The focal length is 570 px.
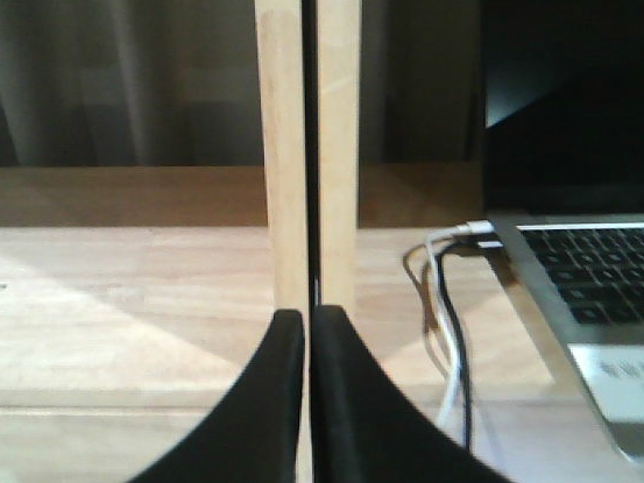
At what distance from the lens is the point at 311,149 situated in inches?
10.47

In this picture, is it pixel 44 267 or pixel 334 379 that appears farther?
pixel 44 267

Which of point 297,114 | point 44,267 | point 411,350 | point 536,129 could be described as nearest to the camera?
point 297,114

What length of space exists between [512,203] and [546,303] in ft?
0.399

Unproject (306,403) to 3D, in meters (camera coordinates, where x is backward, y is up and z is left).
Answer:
(-0.133, -0.036, 0.003)

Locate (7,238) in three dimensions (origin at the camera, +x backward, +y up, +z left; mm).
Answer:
(-464, 3, 253)

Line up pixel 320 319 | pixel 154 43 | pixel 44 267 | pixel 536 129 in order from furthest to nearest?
pixel 154 43 > pixel 536 129 > pixel 44 267 > pixel 320 319

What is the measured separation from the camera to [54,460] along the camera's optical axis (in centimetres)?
36.1

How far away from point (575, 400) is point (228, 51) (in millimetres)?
480

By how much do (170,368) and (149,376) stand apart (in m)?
0.012

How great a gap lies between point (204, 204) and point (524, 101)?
0.282 meters

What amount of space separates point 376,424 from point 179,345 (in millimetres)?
296

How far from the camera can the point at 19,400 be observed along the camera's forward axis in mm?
333

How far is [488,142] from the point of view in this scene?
463 millimetres

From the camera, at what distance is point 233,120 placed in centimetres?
66.1

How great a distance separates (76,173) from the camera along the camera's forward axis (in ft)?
1.869

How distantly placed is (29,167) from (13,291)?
301 mm

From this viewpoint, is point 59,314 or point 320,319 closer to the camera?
point 320,319

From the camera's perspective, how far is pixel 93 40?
24.25 inches

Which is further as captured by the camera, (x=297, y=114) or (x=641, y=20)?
(x=641, y=20)

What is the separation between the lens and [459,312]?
1.261 ft

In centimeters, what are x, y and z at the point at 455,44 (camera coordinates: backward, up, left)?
(-60.6, 20.9, -14.2)

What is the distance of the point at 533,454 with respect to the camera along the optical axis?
35.8cm
